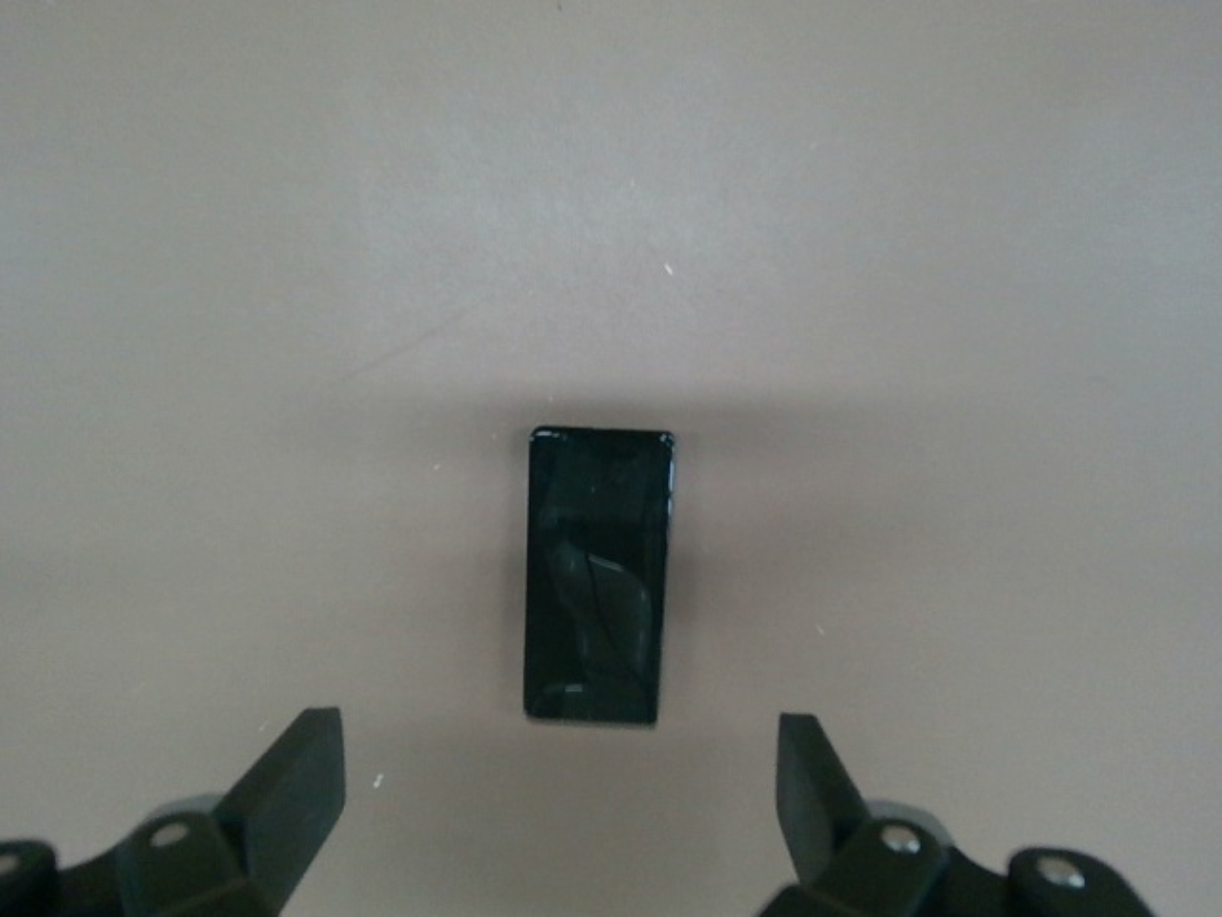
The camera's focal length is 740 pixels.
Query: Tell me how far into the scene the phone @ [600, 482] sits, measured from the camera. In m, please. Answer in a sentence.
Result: In camera coordinates, the phone @ [600, 482] has a depth of 0.362 meters.
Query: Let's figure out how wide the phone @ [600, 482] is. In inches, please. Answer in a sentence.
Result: A grasp on the phone @ [600, 482] requires a jaw opening of about 2.7 inches.
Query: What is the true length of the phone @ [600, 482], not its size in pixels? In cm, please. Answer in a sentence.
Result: The estimate for the length of the phone @ [600, 482] is 15.4 centimeters.
